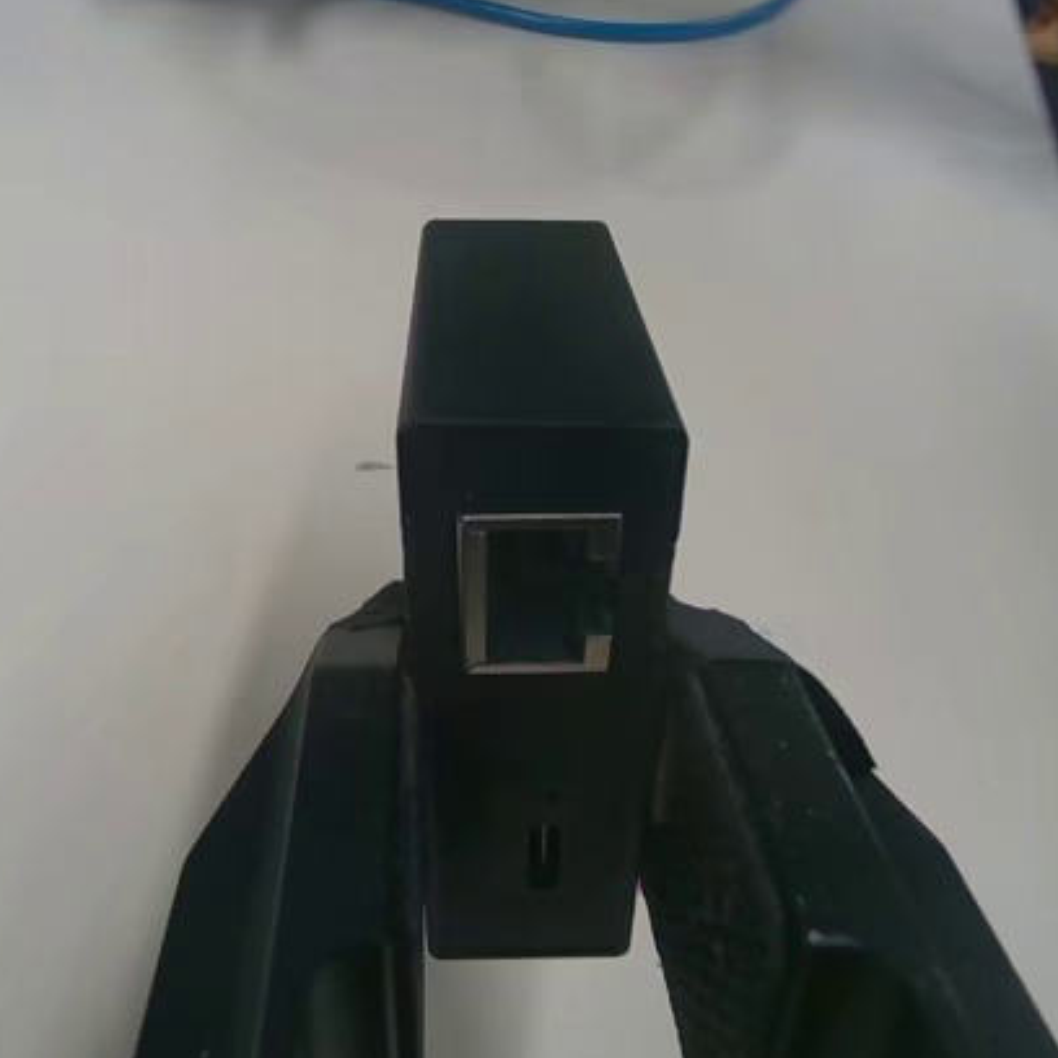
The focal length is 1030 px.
Estimate the distance between the camera and the small black box. [cm] Answer: 7.1
How long is the small black box please? [cm] Answer: 7.1
How wide does the hand have to open to take the small black box? [cm] Answer: 1.9
